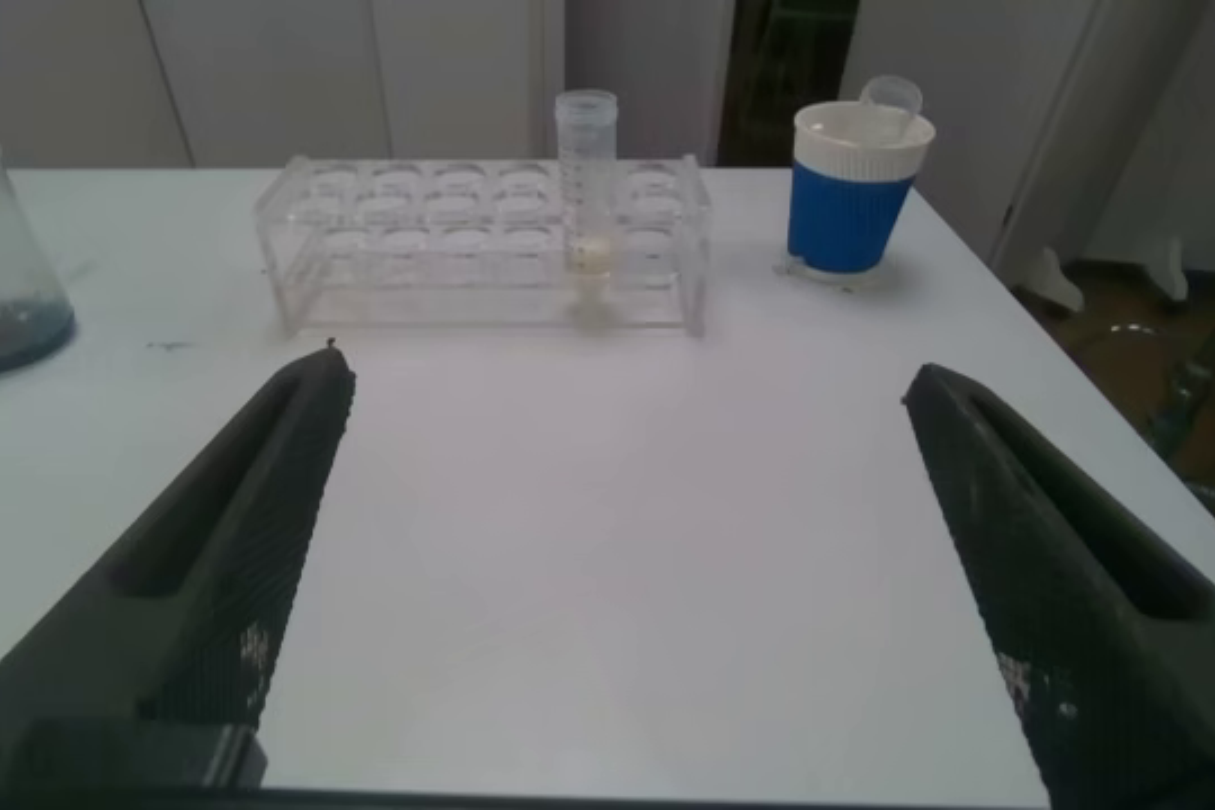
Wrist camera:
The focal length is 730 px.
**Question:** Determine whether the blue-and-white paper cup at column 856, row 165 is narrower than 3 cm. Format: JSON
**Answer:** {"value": false}

